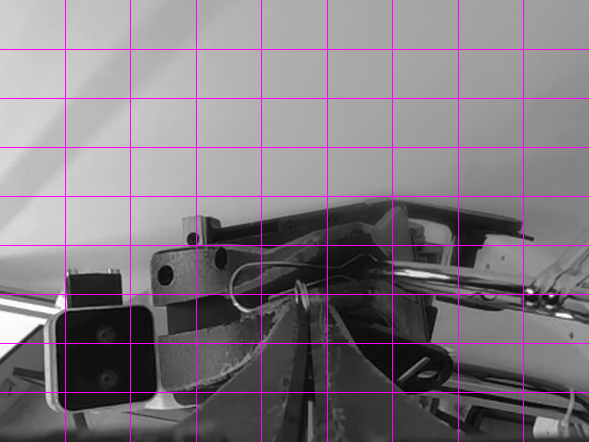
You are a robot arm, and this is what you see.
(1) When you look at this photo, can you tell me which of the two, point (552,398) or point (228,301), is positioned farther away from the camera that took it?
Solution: point (552,398)
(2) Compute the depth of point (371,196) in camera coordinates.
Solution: 71 cm
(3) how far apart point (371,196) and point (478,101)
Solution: 16 cm
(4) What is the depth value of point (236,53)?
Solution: 68 cm
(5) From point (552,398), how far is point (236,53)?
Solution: 55 cm
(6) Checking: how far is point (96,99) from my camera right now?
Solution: 73 cm
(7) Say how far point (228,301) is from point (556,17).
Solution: 54 cm
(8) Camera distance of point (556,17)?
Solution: 61 cm
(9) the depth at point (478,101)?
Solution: 66 cm
